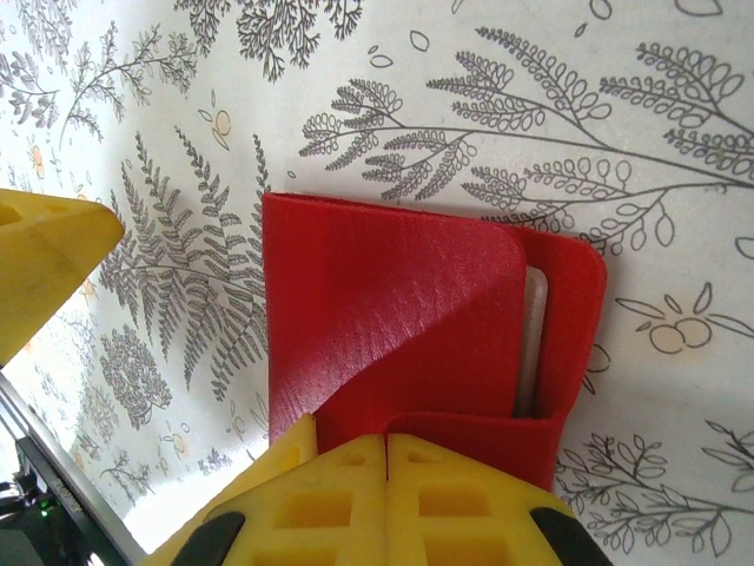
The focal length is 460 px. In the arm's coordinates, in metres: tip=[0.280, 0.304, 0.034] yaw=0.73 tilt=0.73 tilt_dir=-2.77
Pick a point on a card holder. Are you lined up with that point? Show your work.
Card holder: pixel (396, 303)
Going straight down, the gripper lands at: (442, 418)
Error right in the picture ≈ -0.005 m
Error up in the picture ≈ 0.029 m
Picture right, in the arm's axes = (cos(yaw), sin(yaw)) = (cos(0.73), sin(0.73)) = (0.745, 0.667)
Picture up, in the arm's axes = (-sin(yaw), cos(yaw)) = (-0.667, 0.745)
Move = error right · picture right + error up · picture up = -0.005 · (0.745, 0.667) + 0.029 · (-0.667, 0.745) = (-0.023, 0.018) m
Goal = tip + move = (0.280, 0.304) + (-0.023, 0.018) = (0.257, 0.322) m
Distance to move = √((-0.023)² + 0.018²) = 0.029 m
Lined up (within 0.02 m)? 0.029 ≥ 0.02, so no
